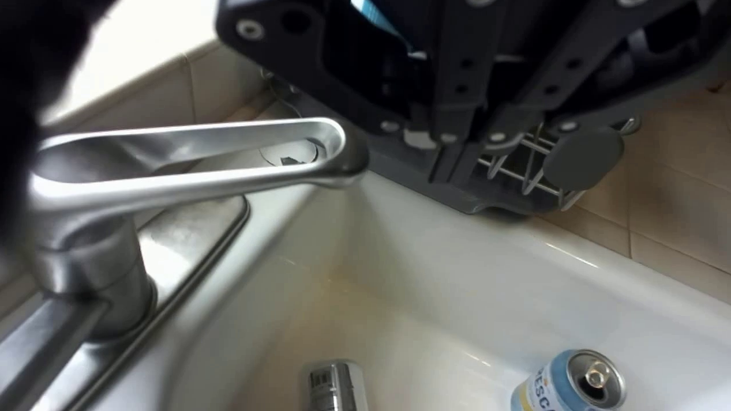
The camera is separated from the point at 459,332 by 32.2 cm.
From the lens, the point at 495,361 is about 31.8 cm away.
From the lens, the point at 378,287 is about 33.0 cm away.
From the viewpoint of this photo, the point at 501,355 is 31.8 cm away.
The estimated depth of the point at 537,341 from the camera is 32.4 cm.
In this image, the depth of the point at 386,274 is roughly 33.3 cm.
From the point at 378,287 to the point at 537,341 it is 12.9 cm.
